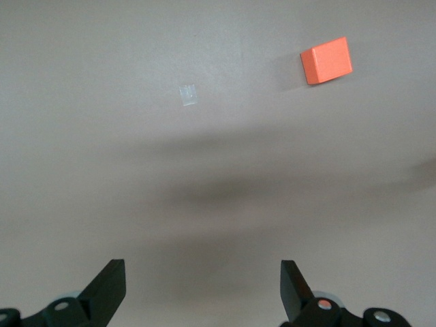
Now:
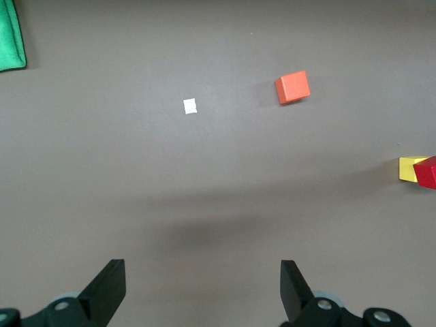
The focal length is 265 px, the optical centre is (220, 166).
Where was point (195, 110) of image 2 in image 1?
[195, 100]
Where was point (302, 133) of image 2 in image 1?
[338, 121]
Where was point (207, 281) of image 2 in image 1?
[223, 301]
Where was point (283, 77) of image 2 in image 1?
[314, 48]
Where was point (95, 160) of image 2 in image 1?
[73, 172]
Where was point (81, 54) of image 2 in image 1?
[32, 31]
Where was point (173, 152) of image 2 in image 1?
[171, 156]
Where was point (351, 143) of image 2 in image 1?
[400, 130]
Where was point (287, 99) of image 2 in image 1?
[320, 78]
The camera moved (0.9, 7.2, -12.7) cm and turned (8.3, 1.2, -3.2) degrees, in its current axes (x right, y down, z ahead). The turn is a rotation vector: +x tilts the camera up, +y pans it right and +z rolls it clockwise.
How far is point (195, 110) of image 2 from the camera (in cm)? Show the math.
Match in image 1: (195, 100)
Lens distortion: small
With the camera's turn undone = (195, 100) rotated by (-8.3, -1.2, 3.2) degrees = (193, 138)
Disparity in y = 138 − 110 = 28 px
Pixels from centre = 138 − 166 = -28 px
Depth = (focal length × move down − pixels from centre × move ahead) ÷ disparity = (265 × 7.2 − (-28) × (-12.7)) ÷ 28 = (1908 − 355.6) ÷ 28 = 1552.4 ÷ 28 = 55.4 cm
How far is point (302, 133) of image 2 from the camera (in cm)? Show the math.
Match in image 1: (338, 121)
Lens distortion: small
With the camera's turn undone = (338, 121) rotated by (-8.3, -1.2, 3.2) degrees = (331, 166)
Disparity in y = 166 − 133 = 33 px
Pixels from centre = 166 − 166 = 0 px
Depth = (focal length × move down − pixels from centre × move ahead) ÷ disparity = (265 × 7.2 − 0 × (-12.7)) ÷ 33 = (1908 − 0) ÷ 33 = 1908 ÷ 33 = 57.8 cm
